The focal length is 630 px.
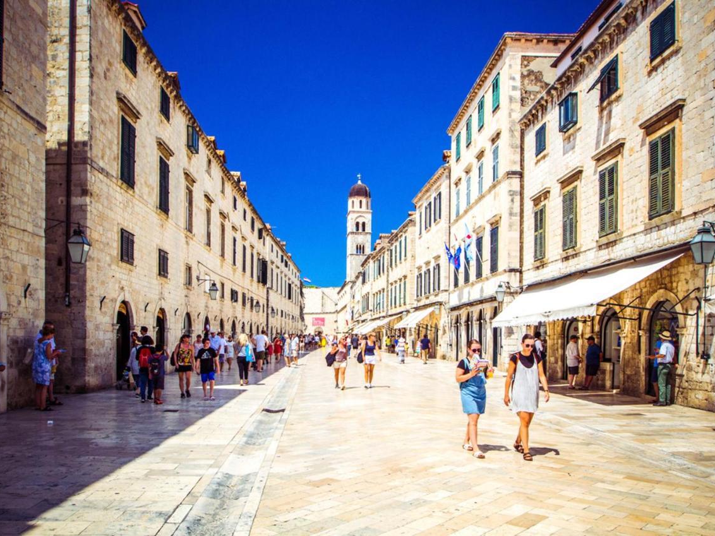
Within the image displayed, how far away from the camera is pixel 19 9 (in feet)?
40.4

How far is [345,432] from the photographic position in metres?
10.1

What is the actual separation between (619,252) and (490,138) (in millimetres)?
12660

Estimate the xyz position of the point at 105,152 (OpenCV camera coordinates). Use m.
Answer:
(-6.79, -3.11, 17.03)

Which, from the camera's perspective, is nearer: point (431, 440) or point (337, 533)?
point (337, 533)

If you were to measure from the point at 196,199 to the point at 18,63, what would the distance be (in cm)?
1648

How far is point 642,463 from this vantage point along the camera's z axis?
774 centimetres

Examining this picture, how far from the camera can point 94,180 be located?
16.2 metres

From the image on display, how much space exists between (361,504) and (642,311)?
11.6m

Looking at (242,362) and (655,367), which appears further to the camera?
(242,362)

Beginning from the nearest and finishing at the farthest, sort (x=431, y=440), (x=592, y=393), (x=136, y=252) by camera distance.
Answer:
(x=431, y=440)
(x=592, y=393)
(x=136, y=252)

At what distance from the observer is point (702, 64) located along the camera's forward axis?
1290 centimetres

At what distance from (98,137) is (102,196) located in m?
1.53

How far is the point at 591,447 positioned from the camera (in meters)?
8.81

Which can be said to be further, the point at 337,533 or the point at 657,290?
the point at 657,290

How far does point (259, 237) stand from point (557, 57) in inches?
1197

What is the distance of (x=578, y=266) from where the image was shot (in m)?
18.7

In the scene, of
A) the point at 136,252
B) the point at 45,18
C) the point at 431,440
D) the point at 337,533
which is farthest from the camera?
the point at 136,252

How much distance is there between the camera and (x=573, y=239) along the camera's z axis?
1917 cm

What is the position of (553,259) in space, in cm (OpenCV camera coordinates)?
(651, -29, 2095)

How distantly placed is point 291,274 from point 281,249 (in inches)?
494

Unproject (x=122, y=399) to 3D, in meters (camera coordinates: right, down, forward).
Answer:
(-5.36, 2.99, 14.43)

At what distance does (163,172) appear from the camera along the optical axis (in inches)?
914
